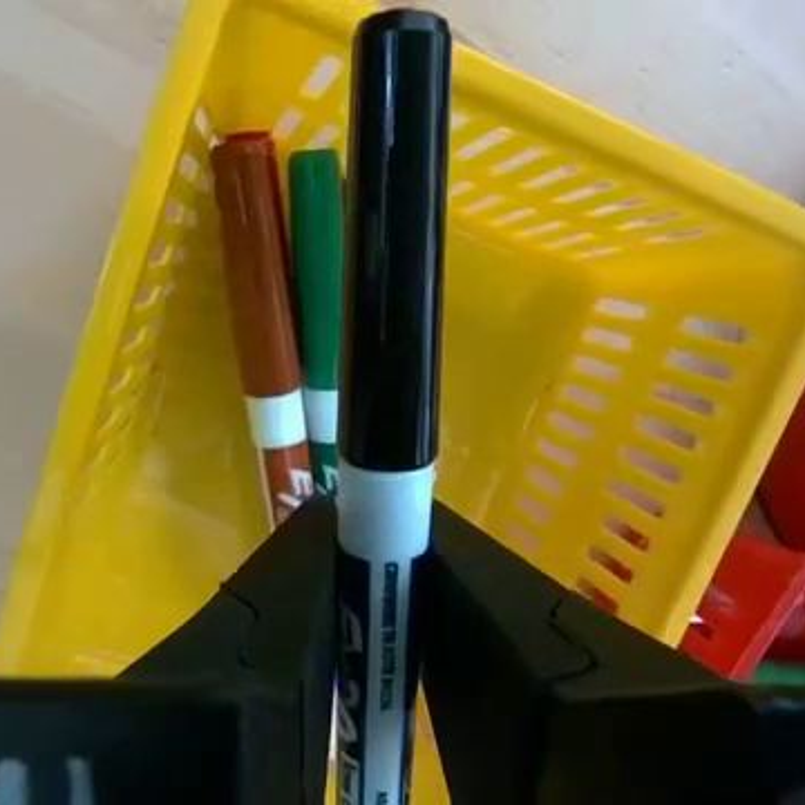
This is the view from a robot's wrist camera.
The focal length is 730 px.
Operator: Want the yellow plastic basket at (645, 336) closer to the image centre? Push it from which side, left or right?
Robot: Right
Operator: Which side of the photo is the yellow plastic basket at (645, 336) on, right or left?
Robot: Right
